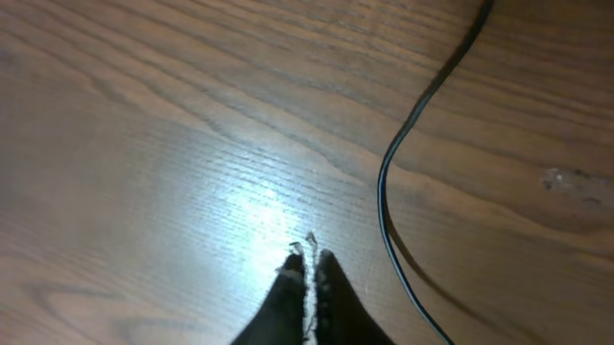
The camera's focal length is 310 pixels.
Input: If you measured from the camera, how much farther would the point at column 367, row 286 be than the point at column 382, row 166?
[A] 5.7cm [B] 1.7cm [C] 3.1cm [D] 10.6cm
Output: C
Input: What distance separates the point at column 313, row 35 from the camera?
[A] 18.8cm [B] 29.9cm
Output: A
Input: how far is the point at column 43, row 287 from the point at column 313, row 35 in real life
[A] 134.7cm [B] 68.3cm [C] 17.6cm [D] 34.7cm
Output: D
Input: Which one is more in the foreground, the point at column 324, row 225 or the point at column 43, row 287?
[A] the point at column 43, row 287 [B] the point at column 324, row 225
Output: B
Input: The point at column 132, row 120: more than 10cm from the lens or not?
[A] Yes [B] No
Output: A
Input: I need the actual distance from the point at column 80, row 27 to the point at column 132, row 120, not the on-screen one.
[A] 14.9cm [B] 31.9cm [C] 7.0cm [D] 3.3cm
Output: C
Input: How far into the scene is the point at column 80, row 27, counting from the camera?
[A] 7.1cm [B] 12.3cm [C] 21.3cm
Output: C
